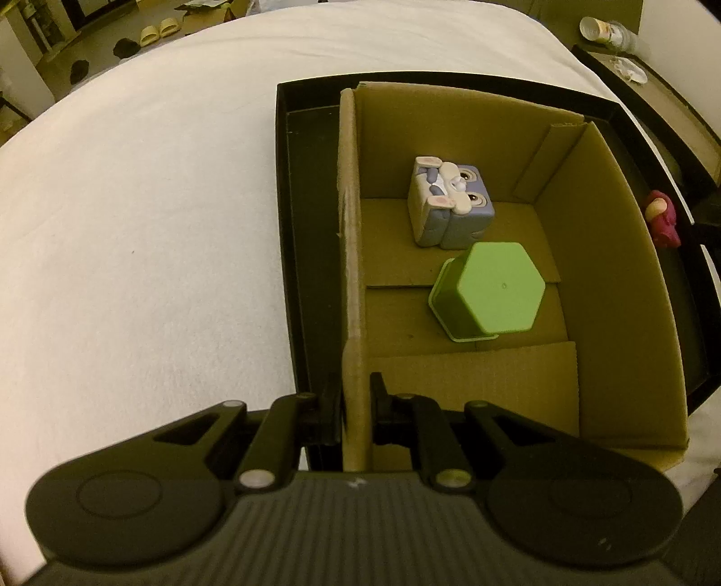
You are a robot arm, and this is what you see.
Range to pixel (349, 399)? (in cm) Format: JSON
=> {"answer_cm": 9.7}
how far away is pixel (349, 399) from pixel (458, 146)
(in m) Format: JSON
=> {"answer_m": 0.155}
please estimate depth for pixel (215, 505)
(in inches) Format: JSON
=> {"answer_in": 1.8}
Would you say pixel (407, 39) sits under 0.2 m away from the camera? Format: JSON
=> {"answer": false}
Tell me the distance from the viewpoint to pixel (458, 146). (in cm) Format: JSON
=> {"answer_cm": 17.6}
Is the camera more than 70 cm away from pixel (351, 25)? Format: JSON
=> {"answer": false}
